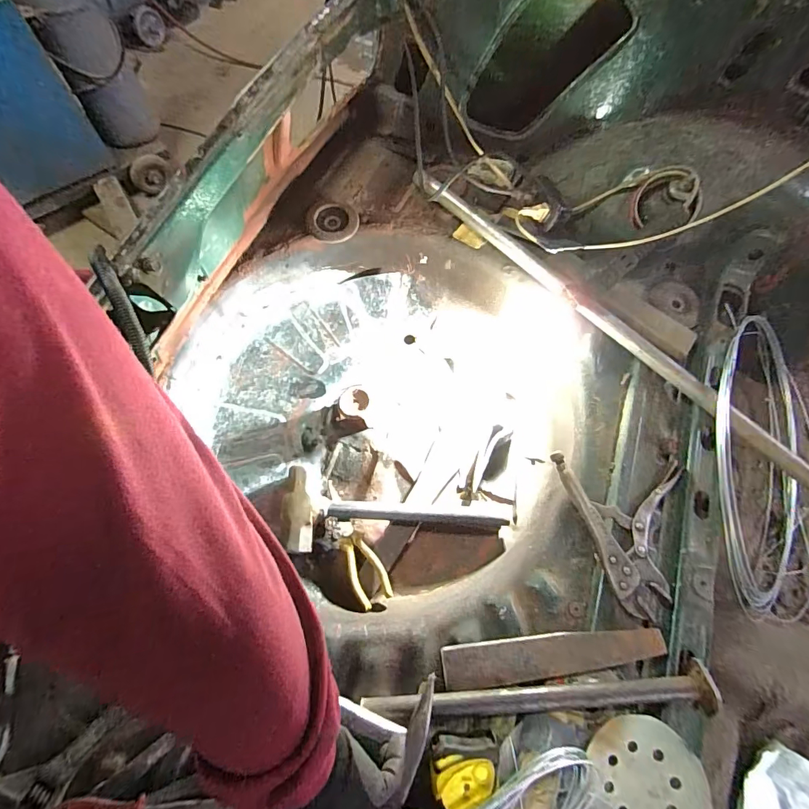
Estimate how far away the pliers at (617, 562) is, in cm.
54.4
